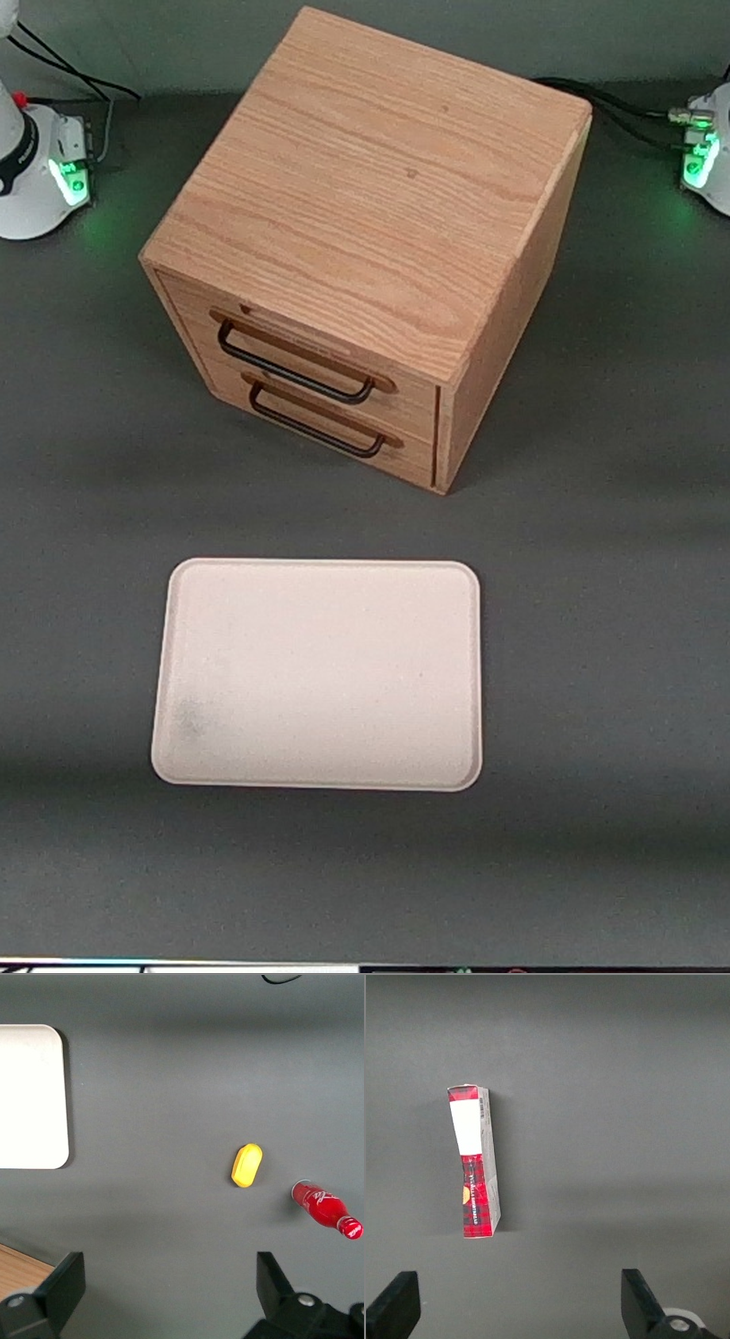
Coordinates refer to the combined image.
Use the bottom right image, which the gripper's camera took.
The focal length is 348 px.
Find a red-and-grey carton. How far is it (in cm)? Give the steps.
Pixel: (473, 1164)
Edge pixels: (467, 1084), (484, 1237)
Span in pixels = √((484 − 467)² + (1237 − 1084)²) = 154 px
Real span ≈ 21.3 cm
Depth = focal length × real span ÷ span in pixels = 348 × 21.3 ÷ 154 = 48.1 cm
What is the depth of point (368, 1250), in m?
0.561
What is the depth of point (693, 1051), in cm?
50.1
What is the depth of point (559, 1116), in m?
0.520
